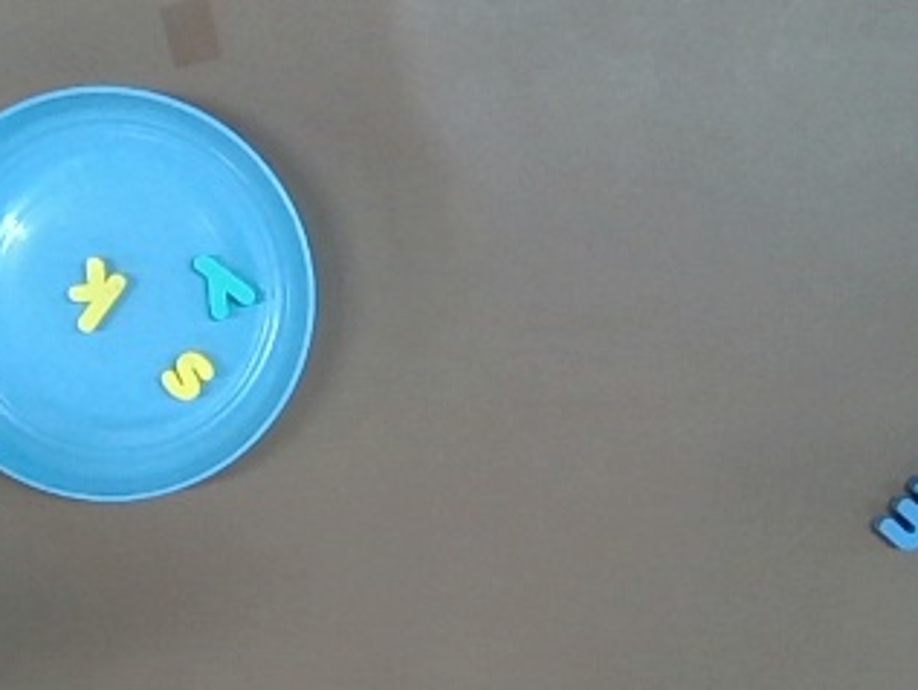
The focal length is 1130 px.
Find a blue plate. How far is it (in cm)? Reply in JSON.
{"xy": [4, 358], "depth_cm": 55.1}
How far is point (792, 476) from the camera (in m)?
0.575
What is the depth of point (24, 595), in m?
0.575
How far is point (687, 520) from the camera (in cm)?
57.7
